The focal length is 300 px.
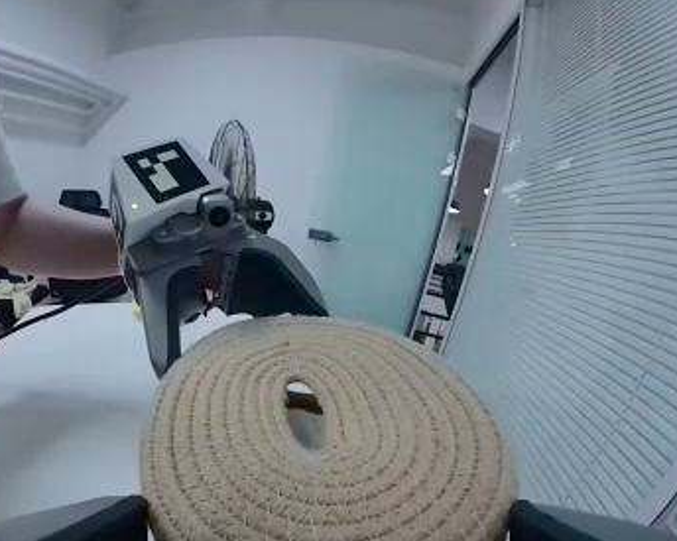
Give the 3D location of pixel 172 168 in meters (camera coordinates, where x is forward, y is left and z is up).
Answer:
(0.226, 0.129, 0.087)

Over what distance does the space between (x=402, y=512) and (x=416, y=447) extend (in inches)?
0.96

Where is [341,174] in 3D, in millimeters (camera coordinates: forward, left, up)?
(2131, -22, 672)

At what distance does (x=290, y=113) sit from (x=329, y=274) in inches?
47.00

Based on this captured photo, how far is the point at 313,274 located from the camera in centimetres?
221.2

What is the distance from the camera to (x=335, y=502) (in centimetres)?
7.3

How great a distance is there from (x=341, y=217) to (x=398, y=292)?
67.5 centimetres

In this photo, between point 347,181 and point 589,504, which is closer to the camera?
point 589,504

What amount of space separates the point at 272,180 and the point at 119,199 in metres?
2.08

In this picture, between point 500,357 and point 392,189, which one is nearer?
point 500,357

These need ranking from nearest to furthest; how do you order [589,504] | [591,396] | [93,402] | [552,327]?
1. [93,402]
2. [589,504]
3. [591,396]
4. [552,327]

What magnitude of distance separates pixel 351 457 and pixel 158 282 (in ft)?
0.61

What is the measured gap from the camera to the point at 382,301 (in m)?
2.21

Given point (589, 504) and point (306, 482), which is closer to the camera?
point (306, 482)

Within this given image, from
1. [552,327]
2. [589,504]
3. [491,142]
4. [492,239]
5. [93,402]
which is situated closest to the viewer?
[93,402]

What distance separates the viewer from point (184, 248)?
22.3 cm

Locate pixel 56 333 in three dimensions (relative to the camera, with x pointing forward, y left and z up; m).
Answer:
(0.408, 0.510, -0.078)

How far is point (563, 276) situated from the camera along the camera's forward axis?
0.68 metres

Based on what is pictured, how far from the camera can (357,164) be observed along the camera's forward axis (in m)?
2.12

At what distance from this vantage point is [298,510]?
0.229 feet

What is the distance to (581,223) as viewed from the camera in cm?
65.3

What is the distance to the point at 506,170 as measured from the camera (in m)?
1.15

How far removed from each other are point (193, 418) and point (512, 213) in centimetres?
119.4
